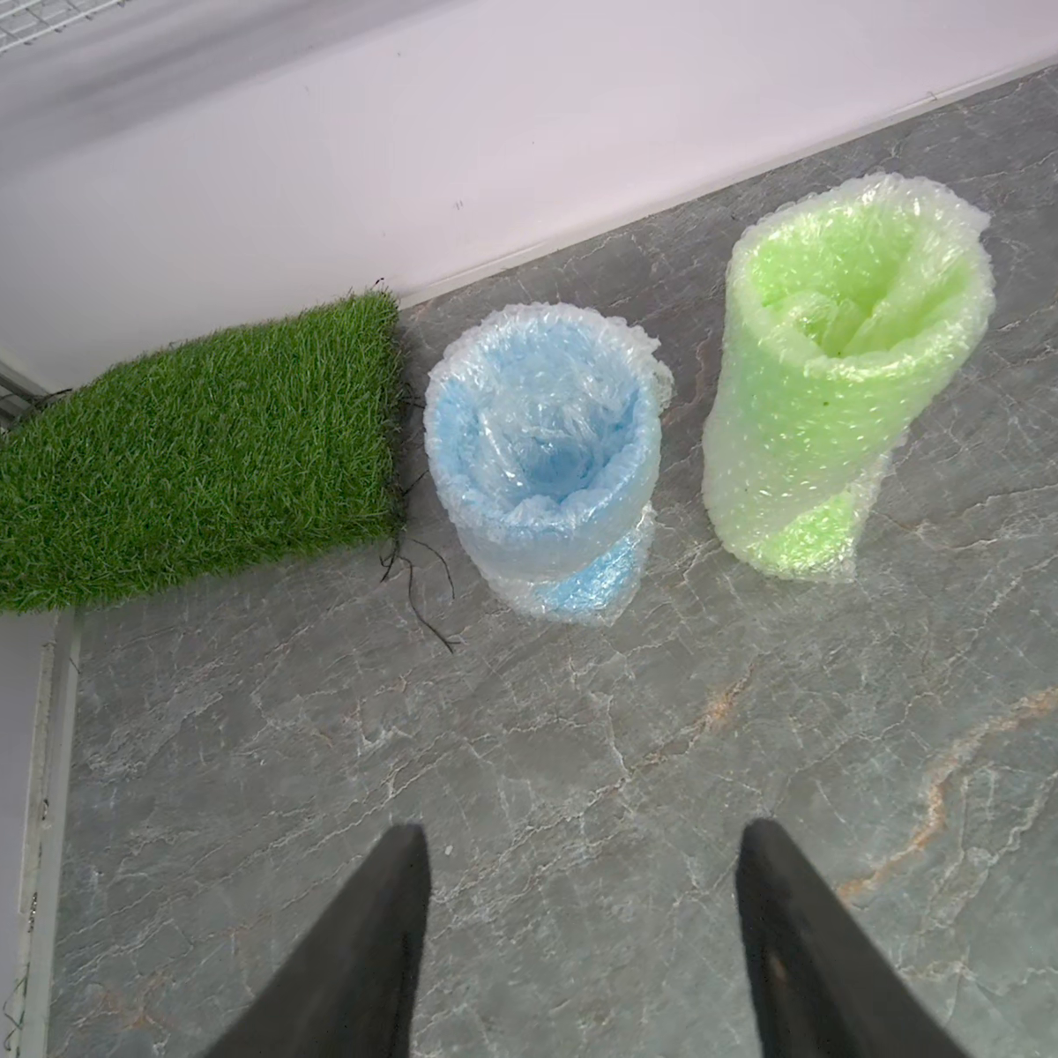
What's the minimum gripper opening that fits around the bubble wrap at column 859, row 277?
8.1 centimetres.
